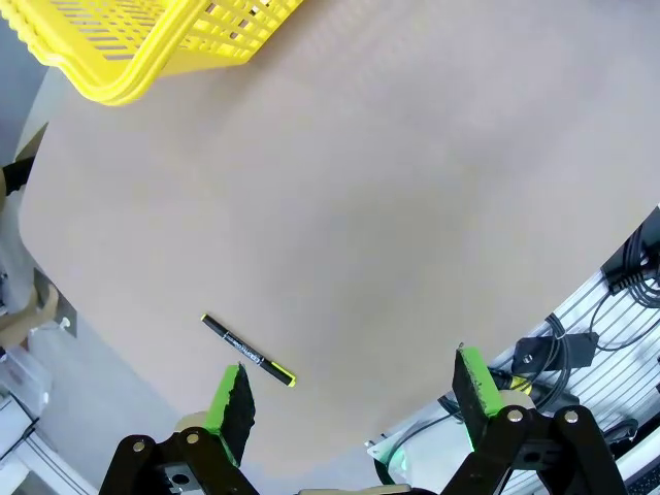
Q1. How far does the camera sit from the surface at (25,390)?
A1. Approximately 81.6 inches.

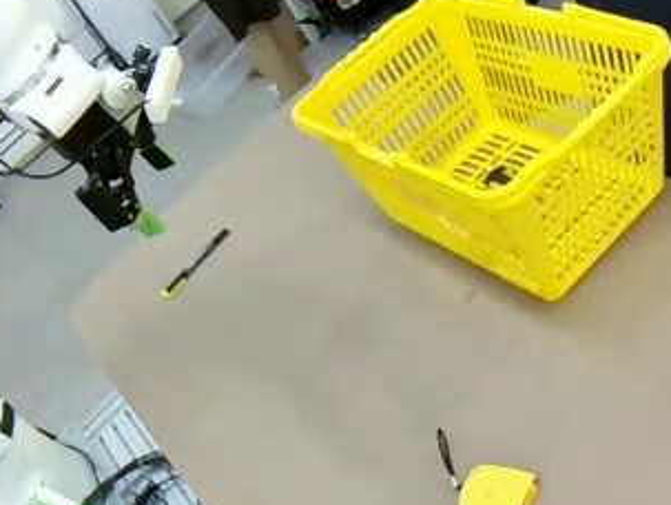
Q2. How far does the camera sit from the surface at (120,54)?
A2. Approximately 186.4 inches.

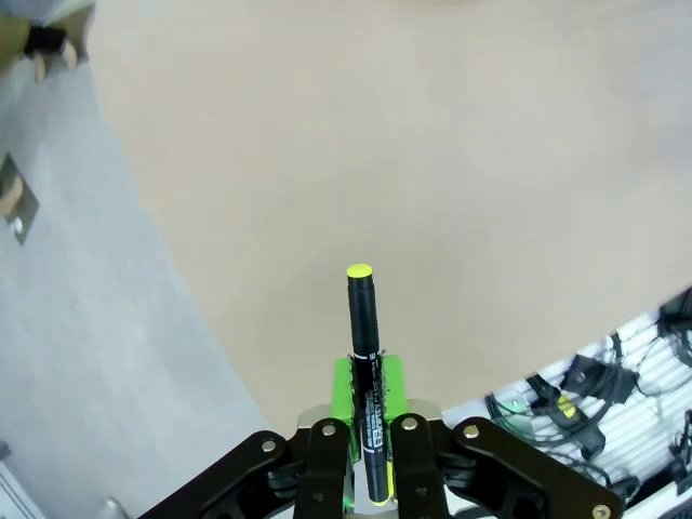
Q3. How far does the camera sit from the surface at (399,88)?
A3. Approximately 12.8 inches.

